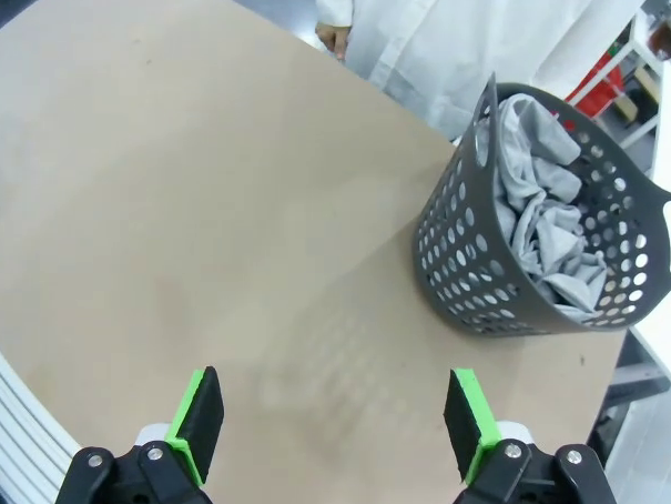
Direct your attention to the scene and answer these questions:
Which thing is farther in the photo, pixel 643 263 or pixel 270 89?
pixel 270 89

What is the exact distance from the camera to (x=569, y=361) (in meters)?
0.477

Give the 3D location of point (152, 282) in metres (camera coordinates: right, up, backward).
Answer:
(-0.197, -0.031, -0.401)

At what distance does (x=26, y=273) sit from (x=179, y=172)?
0.224m

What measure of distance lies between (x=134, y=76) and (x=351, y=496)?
1.961 feet

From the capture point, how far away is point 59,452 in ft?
1.044

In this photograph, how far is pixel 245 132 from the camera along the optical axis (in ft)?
1.586

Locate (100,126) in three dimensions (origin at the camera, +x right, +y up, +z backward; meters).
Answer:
(-0.307, 0.167, -0.447)

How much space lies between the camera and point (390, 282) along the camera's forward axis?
45.7 cm

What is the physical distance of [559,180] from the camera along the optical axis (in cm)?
41.5

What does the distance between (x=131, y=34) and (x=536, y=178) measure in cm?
60.9

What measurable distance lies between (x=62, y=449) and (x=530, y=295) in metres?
0.473

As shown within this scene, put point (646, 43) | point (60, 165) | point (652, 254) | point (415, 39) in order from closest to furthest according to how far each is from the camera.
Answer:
point (652, 254)
point (60, 165)
point (415, 39)
point (646, 43)

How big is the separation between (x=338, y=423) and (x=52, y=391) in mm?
315

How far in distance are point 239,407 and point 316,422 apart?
0.081 m

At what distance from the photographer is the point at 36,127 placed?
0.427 metres

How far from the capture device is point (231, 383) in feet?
1.265

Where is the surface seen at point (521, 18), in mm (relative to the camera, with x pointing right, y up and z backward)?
(239, 305, -420)

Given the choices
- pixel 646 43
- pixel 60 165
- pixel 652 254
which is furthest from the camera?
pixel 646 43

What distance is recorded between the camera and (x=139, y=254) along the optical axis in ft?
1.336

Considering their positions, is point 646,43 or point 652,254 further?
point 646,43

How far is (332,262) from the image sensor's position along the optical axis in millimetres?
451

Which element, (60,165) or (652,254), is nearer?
(652,254)
